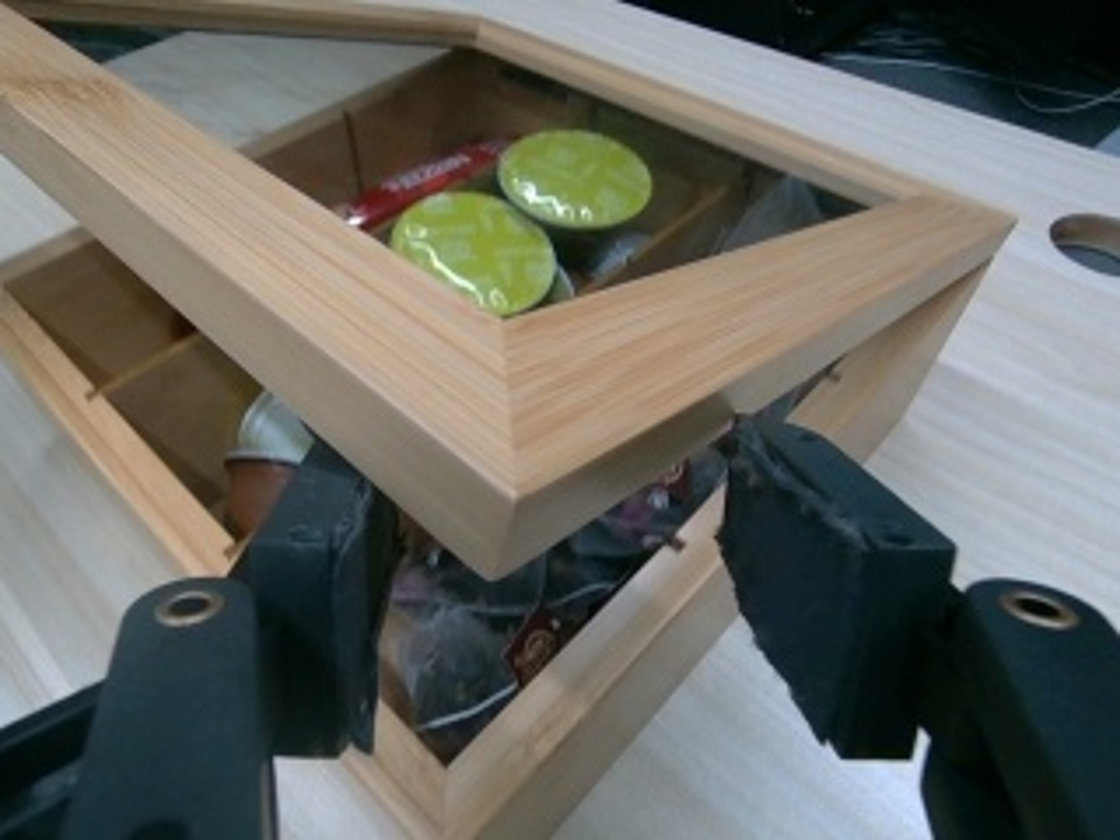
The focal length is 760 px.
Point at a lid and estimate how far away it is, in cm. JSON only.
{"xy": [572, 176], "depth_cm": 26.3}
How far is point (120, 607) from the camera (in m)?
0.243
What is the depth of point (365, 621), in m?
0.079
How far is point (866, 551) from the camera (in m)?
0.067
